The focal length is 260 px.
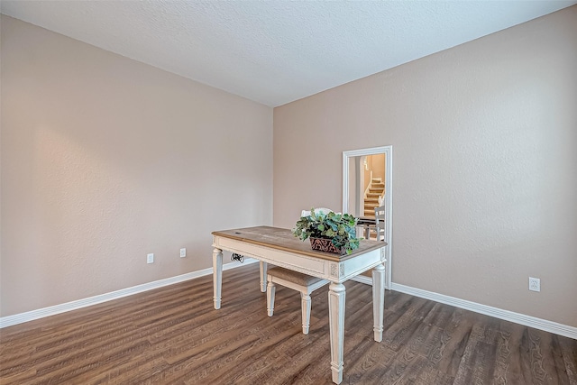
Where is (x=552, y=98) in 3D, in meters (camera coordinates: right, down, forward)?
(2.31, -0.82, 2.26)

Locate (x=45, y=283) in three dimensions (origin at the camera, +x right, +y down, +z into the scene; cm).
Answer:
(-234, 88, 248)

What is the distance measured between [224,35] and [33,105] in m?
1.90

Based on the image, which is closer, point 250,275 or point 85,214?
point 85,214

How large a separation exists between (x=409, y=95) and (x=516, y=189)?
148 centimetres

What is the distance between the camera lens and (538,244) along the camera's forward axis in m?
2.31

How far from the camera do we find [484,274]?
102 inches

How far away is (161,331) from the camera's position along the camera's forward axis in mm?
2234

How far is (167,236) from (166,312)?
104 cm

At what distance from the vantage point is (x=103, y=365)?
5.92 ft

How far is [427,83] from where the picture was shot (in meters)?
2.94

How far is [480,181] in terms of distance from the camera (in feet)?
8.53

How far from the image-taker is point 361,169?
12.3 ft

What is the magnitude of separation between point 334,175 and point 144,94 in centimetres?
271

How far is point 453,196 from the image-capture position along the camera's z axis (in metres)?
2.78

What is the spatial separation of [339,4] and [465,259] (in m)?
2.73

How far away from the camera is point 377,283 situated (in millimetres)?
2035

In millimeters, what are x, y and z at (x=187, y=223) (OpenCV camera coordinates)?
(-1383, 422, 3543)

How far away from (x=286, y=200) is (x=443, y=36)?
10.0ft

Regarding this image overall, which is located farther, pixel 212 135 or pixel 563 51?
pixel 212 135

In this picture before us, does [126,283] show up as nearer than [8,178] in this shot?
No

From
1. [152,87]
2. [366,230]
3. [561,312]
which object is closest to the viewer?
[561,312]

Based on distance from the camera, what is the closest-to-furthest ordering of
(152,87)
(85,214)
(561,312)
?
(561,312), (85,214), (152,87)
